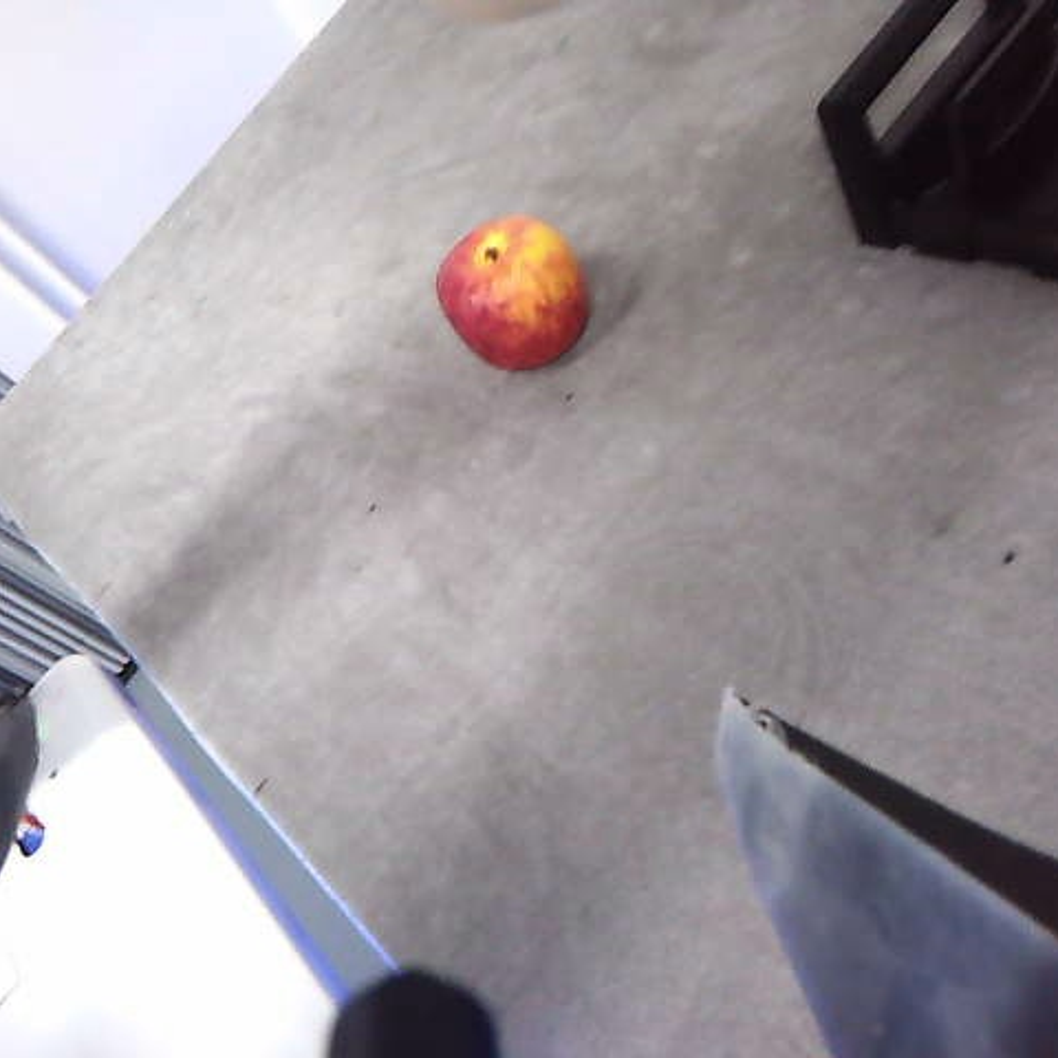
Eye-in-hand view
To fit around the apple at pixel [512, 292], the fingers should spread 0.067 m.
